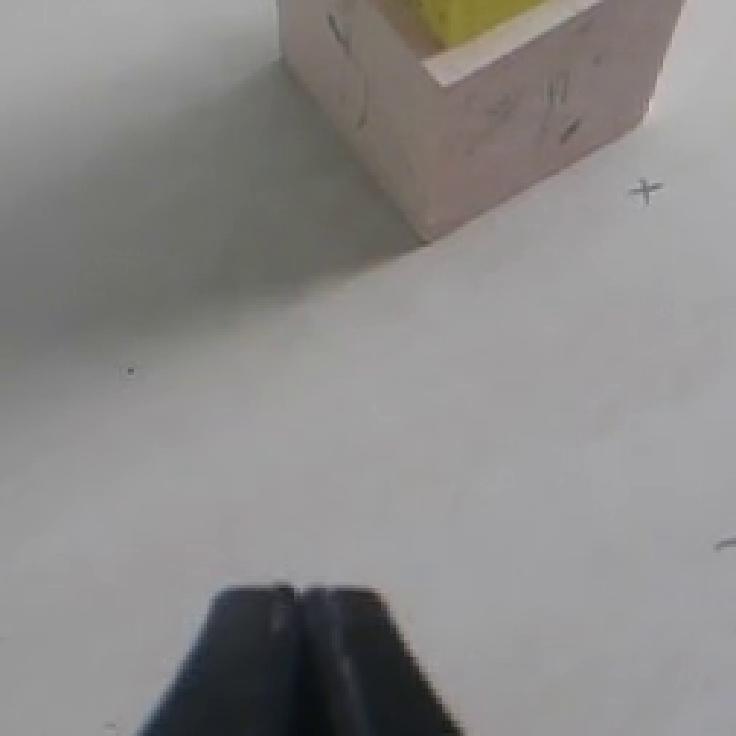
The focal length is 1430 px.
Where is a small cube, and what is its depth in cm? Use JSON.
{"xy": [455, 129], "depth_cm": 35.9}
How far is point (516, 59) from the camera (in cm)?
34.7
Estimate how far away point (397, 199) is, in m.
0.409
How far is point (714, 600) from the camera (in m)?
0.359
